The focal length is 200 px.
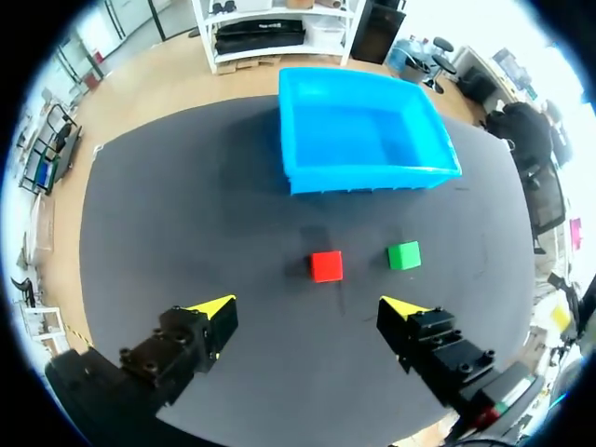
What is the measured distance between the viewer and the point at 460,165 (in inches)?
11.17

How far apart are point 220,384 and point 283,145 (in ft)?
0.981

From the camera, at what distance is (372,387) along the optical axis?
0.649 feet

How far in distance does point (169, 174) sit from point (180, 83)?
1687mm

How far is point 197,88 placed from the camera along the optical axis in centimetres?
106.4

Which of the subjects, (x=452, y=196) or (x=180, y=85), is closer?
(x=452, y=196)

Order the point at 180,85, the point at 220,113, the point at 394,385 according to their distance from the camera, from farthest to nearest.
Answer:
the point at 180,85 > the point at 220,113 > the point at 394,385

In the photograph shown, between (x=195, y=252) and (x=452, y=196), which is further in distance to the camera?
(x=452, y=196)

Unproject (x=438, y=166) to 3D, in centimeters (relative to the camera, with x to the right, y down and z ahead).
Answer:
(19.0, -8.9, 22.7)

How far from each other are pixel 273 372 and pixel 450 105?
2.407m

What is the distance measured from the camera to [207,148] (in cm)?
24.1

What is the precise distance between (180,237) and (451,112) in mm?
2276

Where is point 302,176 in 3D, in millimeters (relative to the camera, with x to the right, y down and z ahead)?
(-4, -48, 180)

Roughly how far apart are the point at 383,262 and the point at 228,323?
199mm

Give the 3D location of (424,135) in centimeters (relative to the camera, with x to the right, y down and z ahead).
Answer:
(18.4, -14.5, 24.2)

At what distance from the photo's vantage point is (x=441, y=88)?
1.342 metres

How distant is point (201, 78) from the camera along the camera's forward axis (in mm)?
1088

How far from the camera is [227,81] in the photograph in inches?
43.07

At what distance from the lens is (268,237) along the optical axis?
22.6 centimetres

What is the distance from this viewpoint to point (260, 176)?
9.44 inches

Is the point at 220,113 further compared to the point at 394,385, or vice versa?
the point at 220,113

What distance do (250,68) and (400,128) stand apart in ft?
5.027

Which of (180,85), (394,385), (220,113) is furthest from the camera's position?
(180,85)
